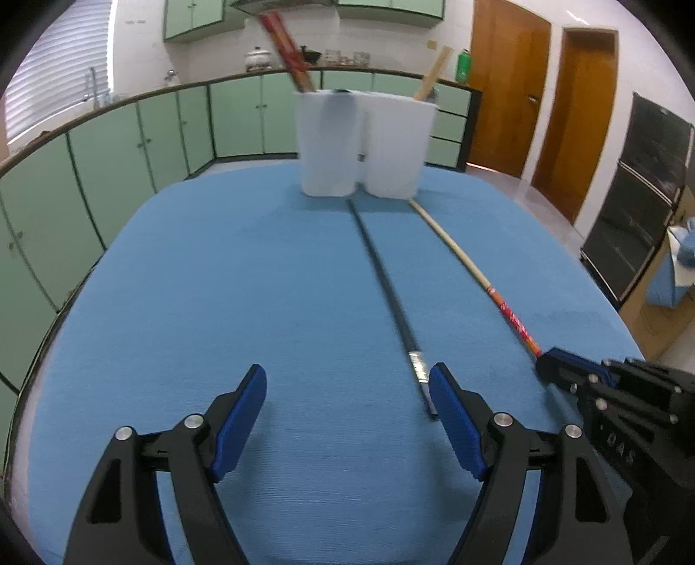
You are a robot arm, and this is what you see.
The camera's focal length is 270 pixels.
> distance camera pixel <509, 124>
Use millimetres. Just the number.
1912
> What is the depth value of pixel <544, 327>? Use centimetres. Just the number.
17.4
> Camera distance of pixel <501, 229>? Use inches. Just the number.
11.0
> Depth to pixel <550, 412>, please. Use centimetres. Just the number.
12.4
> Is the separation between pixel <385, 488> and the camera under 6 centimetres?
No
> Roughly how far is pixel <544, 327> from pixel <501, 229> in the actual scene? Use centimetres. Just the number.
15.2
